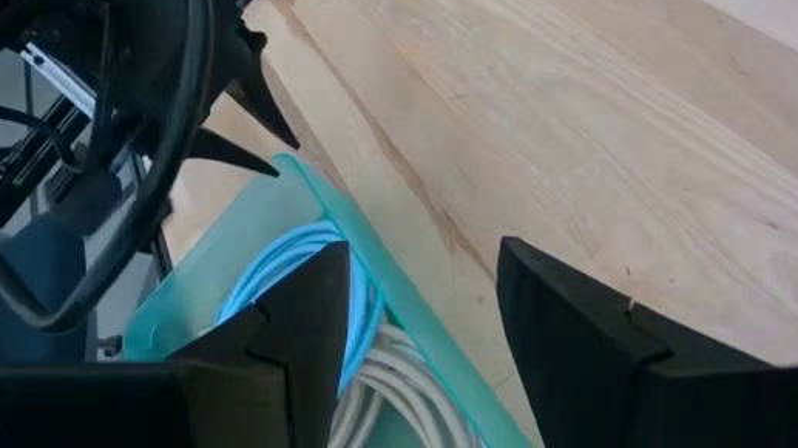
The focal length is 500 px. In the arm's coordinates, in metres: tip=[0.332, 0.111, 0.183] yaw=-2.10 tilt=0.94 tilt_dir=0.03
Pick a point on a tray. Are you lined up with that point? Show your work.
Tray: at (185, 308)
Spot straight below the gripper: (614, 326)
Offset right in the picture ≈ -0.287 m
Offset up in the picture ≈ 0.026 m
Picture right, in the arm's axes = (cos(yaw), sin(yaw)) = (cos(-2.10), sin(-2.10)) = (-0.505, -0.863)
Picture up, in the arm's axes = (-sin(yaw), cos(yaw)) = (0.863, -0.505)
Move = offset right × picture right + offset up × picture up = -0.287 × (-0.505, -0.863) + 0.026 × (0.863, -0.505) = (0.167, 0.235) m
New position = tip + move = (0.332, 0.111) + (0.167, 0.235) = (0.499, 0.346) m
Distance to move = √(0.167² + 0.235²) = 0.288 m
Lined up (within 0.02 m)? 0.288 ≥ 0.02, so no
